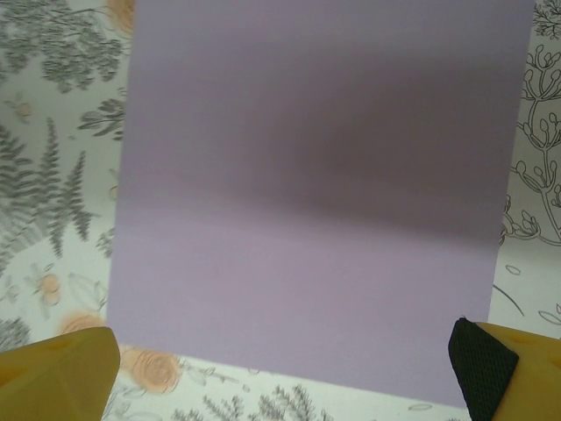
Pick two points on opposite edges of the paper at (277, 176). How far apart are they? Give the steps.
Actual span ~ 19.4 cm
Edges: (123, 159), (503, 203)
Apparent span = sqrt((503 - 123)**2 + (203 - 159)**2) = 383 px
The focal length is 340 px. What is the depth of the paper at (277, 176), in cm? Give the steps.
Depth = focal length * actual span / apparent span = 340 * 19.4 / 383 = 17.2 cm
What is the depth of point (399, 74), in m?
0.164
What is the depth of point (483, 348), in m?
0.080
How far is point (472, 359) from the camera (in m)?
0.085
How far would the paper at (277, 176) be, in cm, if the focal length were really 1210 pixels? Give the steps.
Depth = focal length * actual span / apparent span = 1210 * 19.4 / 383 = 61.3 cm
